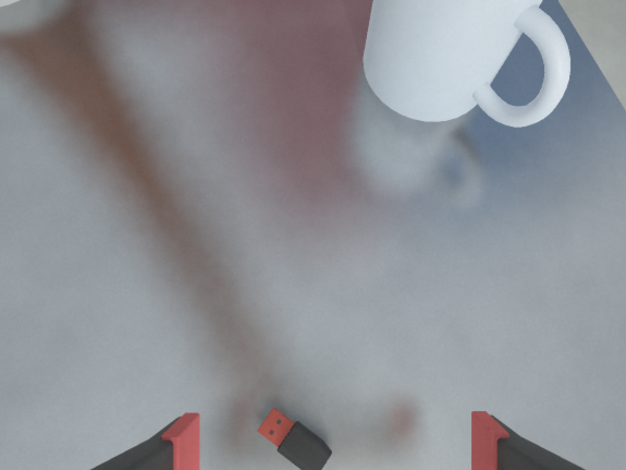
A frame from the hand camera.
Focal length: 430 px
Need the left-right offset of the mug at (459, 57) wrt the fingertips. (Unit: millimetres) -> 57 mm right
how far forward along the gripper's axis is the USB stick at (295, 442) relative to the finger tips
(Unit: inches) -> About 1.5 in
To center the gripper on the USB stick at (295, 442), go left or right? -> Left
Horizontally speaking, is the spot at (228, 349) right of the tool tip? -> No
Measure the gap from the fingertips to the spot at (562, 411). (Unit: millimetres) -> About 126 mm
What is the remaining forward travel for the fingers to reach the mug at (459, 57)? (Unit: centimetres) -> About 4.4 cm
